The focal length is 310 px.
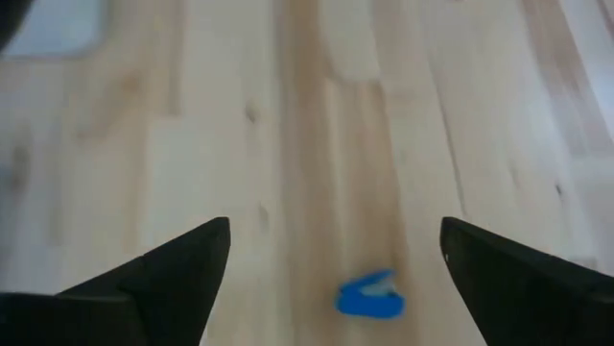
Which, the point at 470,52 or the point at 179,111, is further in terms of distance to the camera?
the point at 470,52

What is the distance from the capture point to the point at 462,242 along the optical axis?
0.09 m

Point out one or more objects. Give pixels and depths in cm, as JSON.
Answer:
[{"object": "small blue stapler", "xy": [371, 297], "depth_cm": 18.3}]

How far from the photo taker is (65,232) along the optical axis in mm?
197

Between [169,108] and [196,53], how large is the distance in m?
0.05

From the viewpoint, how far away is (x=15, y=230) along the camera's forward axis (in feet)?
0.64

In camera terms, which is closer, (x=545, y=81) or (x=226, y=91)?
(x=226, y=91)

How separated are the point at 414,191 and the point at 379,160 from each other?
33 millimetres

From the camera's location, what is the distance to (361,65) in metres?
0.25

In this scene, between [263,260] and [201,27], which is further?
[201,27]

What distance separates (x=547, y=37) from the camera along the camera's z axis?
269 millimetres

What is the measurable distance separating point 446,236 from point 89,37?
276 mm

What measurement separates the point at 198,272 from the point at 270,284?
0.402ft

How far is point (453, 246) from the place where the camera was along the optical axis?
99mm

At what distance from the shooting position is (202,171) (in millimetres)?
214

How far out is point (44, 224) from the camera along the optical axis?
19.8cm

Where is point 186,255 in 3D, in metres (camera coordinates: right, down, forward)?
(-0.030, 0.019, 0.076)

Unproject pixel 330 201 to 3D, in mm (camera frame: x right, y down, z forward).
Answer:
(15, 17, 214)
